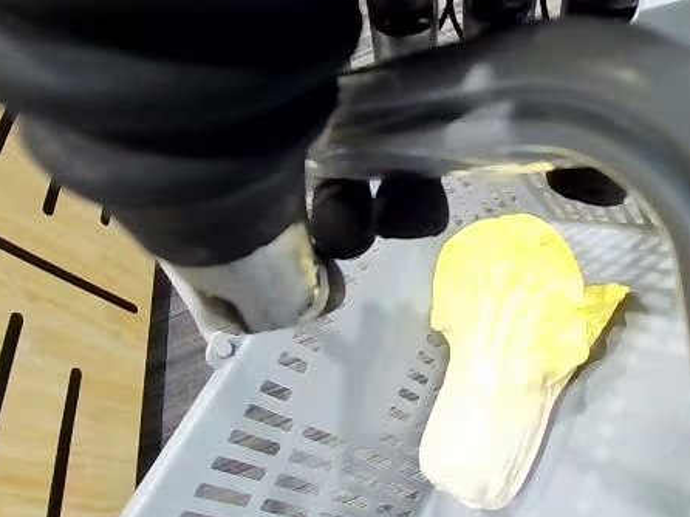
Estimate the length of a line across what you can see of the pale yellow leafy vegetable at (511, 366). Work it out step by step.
True size ≈ 9.5 cm
Edge pixels: (430, 321), (560, 394)
Size in the image = √((560 - 430)² + (394 - 321)²) = 149 px
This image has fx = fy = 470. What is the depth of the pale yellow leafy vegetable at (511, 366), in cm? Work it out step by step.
Depth = focal length × true size / size in the image = 470 × 9.5 / 149 = 30.0 cm
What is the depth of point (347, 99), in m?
0.09
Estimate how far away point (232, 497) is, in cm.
23.6
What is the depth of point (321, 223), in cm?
11.7
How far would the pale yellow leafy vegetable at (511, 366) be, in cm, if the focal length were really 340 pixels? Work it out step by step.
Depth = focal length × true size / size in the image = 340 × 9.5 / 149 = 21.7 cm
